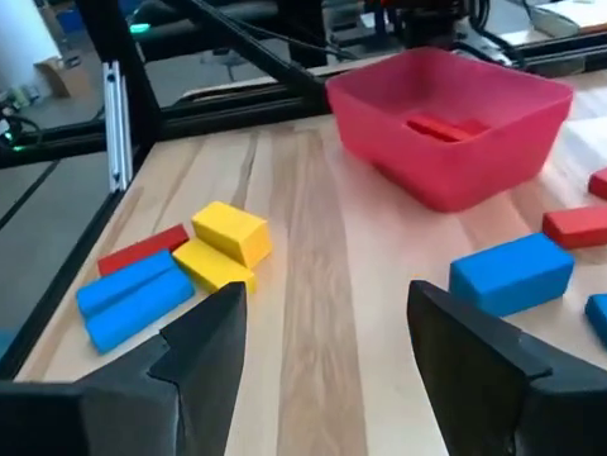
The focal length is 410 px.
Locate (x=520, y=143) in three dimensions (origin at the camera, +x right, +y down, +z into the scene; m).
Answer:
(0.160, -0.062, 0.309)

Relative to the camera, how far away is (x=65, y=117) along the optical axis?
320.2 cm

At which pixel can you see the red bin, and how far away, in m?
[469, 165], 0.297 m

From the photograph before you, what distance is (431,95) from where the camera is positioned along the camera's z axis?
1.477 feet

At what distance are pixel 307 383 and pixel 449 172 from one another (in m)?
0.178

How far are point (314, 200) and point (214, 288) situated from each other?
129mm

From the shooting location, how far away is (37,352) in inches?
11.02

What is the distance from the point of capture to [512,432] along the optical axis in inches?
2.53

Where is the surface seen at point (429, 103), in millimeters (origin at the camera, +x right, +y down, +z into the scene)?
(137, -137, 456)

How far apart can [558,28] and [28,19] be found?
424.3 centimetres

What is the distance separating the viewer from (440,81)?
0.434 meters

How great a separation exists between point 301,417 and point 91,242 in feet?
0.876

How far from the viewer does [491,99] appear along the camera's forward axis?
38.2 centimetres

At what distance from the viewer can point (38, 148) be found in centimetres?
54.4

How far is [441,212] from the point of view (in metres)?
0.330

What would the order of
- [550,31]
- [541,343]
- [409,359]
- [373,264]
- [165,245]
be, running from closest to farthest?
1. [541,343]
2. [409,359]
3. [373,264]
4. [165,245]
5. [550,31]

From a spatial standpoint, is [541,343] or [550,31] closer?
[541,343]

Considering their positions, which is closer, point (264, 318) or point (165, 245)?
point (264, 318)
